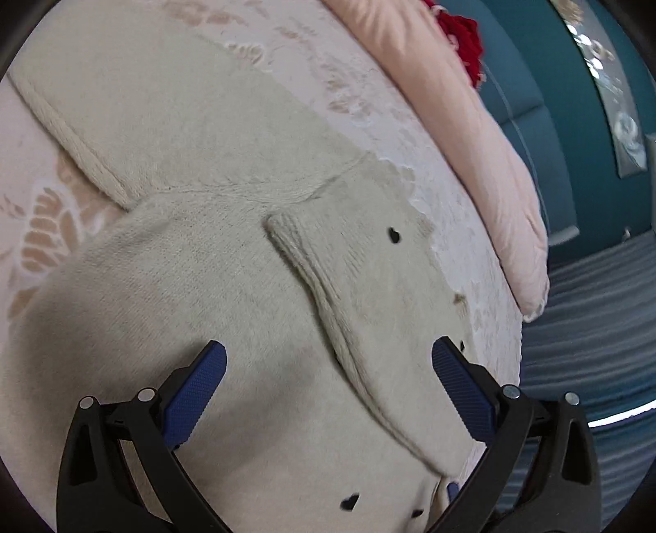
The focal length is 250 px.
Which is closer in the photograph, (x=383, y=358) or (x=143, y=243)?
(x=143, y=243)

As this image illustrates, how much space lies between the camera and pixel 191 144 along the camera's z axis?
14.0 centimetres

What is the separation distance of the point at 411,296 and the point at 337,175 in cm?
14.8

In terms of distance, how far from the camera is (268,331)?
0.14 metres

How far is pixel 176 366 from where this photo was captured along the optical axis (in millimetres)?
101

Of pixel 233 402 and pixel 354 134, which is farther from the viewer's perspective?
pixel 354 134

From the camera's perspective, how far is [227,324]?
126mm

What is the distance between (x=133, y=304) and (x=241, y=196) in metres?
0.10

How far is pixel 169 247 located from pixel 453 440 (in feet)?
1.45

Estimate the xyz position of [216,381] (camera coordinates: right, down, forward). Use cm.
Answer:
(-4.9, 5.0, 9.6)

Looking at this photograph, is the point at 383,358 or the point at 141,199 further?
the point at 383,358

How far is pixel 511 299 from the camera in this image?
976 millimetres

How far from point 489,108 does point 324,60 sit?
1.26m

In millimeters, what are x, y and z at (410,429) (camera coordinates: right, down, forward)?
(88, 171, 216)

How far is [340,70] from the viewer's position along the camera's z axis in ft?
1.01

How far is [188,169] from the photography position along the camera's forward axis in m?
0.14

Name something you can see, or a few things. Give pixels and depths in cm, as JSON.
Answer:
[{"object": "cream sweater", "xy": [229, 263], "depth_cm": 13.4}]

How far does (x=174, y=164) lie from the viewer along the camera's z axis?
13.0 centimetres
